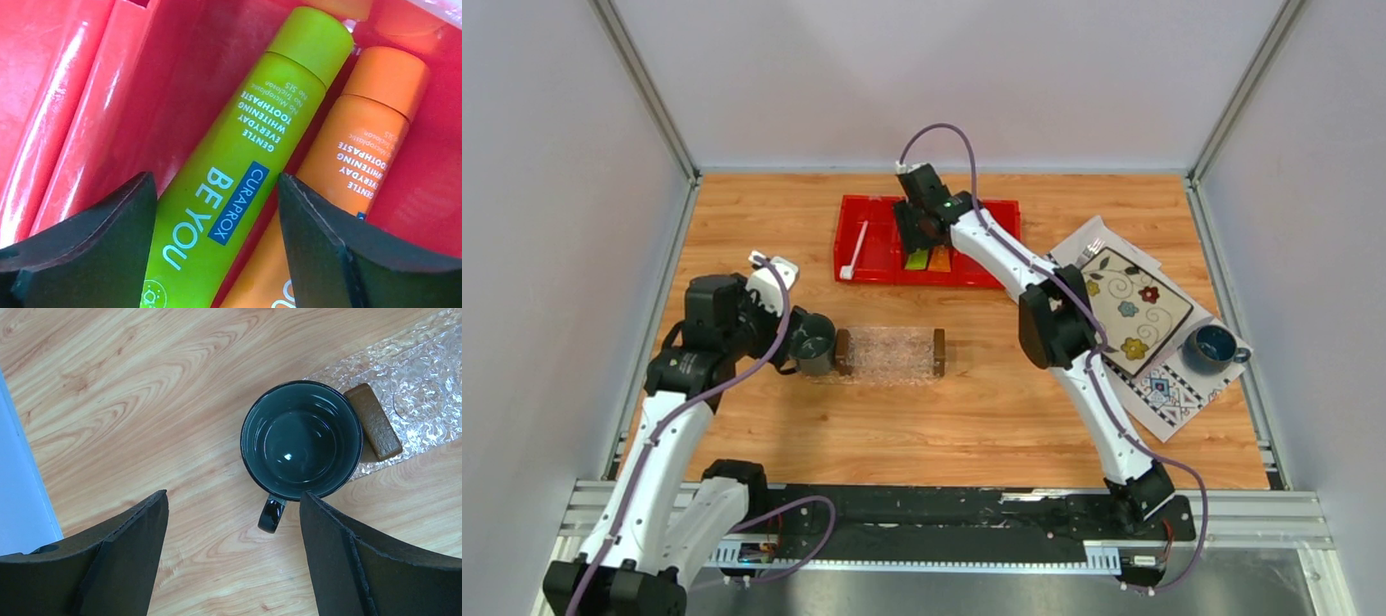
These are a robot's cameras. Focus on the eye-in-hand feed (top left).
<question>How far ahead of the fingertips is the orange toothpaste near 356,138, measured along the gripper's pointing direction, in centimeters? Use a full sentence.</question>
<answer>The forward offset of the orange toothpaste near 356,138 from the gripper's fingertips along the approach axis is 0.8 centimeters.</answer>
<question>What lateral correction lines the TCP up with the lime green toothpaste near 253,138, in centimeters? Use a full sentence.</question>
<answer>Seen from the wrist camera, the lime green toothpaste near 253,138 is offset from the fingertips by 1.7 centimeters to the right.</answer>
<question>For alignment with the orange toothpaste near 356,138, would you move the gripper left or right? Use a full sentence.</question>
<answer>In the photo, the orange toothpaste near 356,138 is found to the right of the gripper.</answer>
